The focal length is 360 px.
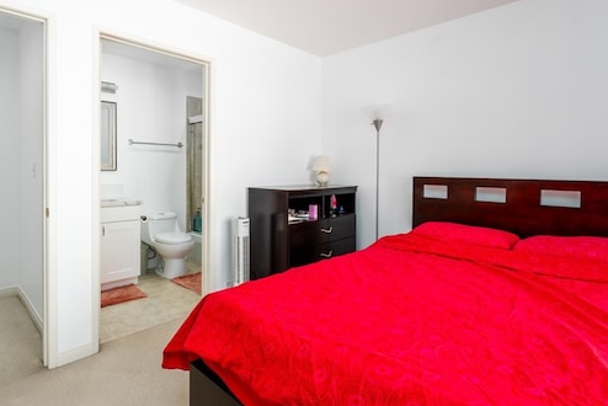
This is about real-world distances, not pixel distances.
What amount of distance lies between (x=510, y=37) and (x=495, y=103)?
1.60ft

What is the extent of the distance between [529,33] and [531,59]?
0.61ft

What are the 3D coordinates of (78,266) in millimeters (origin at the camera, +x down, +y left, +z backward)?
(392, 1412, -2246)

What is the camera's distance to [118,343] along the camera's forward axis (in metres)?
2.47

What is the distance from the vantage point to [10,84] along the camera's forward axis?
3.14m

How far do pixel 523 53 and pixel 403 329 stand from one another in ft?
7.79

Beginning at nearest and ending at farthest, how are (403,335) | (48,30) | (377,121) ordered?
1. (403,335)
2. (48,30)
3. (377,121)

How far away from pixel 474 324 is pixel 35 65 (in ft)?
10.7

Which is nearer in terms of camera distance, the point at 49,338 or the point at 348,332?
the point at 348,332

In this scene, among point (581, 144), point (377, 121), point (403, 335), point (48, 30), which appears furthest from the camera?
point (377, 121)

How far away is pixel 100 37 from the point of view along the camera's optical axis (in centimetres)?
224

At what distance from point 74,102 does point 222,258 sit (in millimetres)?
1631

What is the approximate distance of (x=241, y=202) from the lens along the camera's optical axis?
325 centimetres

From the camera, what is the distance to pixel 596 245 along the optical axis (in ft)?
6.89

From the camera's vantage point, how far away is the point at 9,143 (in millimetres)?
3148

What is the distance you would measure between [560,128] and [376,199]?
5.11 feet

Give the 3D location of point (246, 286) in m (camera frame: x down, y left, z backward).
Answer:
(0.38, 0.27, -1.70)

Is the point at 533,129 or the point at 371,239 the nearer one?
the point at 533,129

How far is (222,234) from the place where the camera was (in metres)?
3.11

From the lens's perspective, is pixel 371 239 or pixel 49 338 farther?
pixel 371 239

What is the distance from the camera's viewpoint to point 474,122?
2901mm

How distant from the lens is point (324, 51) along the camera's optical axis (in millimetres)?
3714

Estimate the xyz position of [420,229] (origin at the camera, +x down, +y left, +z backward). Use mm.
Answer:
(193, -877, -2791)
